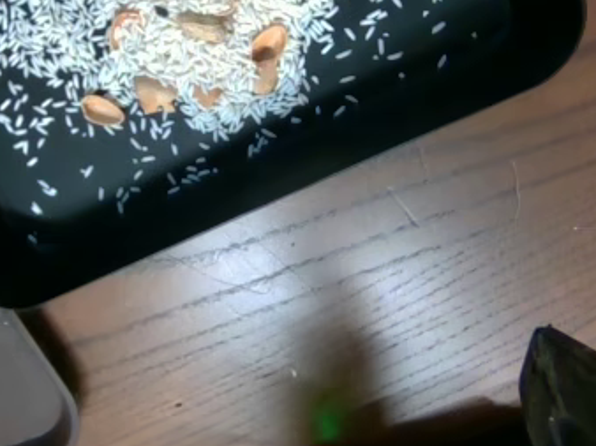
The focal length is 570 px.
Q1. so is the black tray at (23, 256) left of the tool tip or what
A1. yes

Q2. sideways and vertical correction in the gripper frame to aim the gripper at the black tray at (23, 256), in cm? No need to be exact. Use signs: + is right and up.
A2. [-10, -9]

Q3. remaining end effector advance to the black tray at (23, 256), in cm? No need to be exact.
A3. 17

